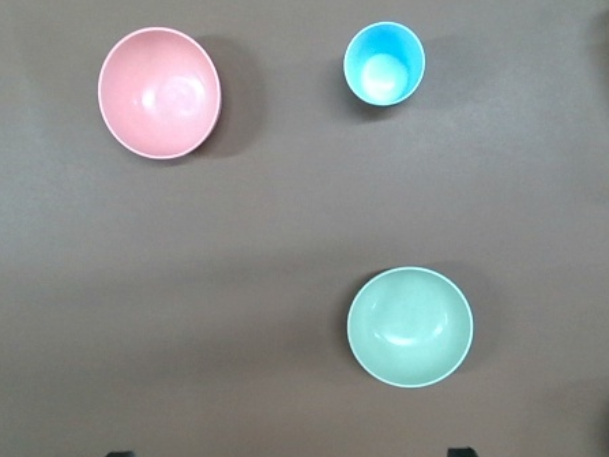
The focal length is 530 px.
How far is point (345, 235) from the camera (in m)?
0.61
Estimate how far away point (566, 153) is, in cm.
56.7
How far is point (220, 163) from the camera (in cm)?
61.3
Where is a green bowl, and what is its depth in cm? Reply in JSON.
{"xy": [412, 319], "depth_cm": 61.7}
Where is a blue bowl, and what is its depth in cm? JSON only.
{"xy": [384, 57], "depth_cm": 56.5}
